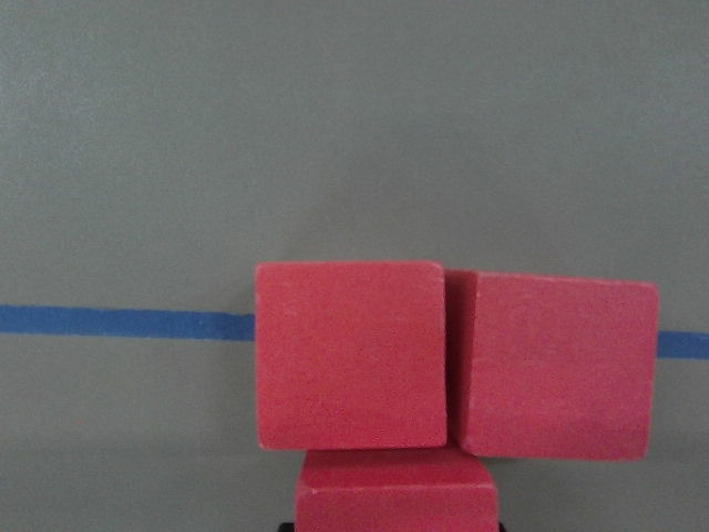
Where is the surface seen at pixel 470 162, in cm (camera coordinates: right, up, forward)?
(4.2, 3.9, 18.7)

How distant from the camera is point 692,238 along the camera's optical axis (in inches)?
7.53

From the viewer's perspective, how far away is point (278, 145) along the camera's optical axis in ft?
0.605

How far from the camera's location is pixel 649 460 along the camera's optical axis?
0.627 ft

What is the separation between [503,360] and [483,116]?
0.094 metres

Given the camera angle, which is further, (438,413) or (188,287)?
(188,287)

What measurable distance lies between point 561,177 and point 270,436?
0.136 meters

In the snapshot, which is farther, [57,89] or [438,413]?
[57,89]

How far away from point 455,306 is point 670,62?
130 mm

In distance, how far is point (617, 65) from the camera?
18.9 cm

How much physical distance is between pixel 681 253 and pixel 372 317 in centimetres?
13.0

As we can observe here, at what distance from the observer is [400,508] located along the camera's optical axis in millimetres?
126

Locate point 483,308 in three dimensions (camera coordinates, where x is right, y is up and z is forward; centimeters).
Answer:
(3.5, -1.1, 13.8)

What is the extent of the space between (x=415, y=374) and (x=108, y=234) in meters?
0.120

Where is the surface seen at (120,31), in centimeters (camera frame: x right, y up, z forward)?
(-8.3, 8.4, 18.1)

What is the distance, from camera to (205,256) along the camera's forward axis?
7.22 inches

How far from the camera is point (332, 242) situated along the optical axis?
185 mm

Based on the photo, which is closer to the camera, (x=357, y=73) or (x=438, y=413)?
(x=438, y=413)

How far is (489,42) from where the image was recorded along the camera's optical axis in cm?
18.7

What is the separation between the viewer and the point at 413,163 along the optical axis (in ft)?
0.612

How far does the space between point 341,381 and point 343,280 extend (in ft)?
0.088
